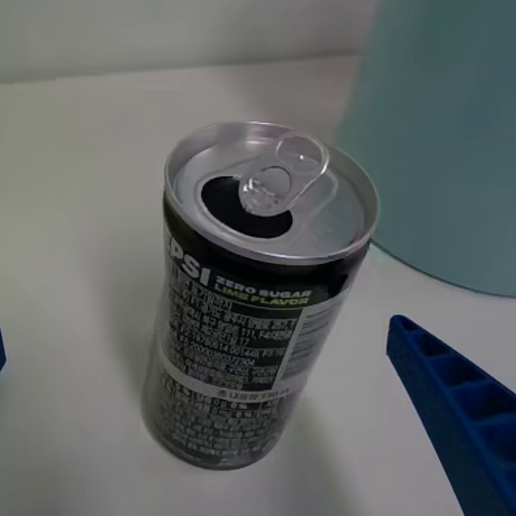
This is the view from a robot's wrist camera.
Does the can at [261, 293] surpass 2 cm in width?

Yes.

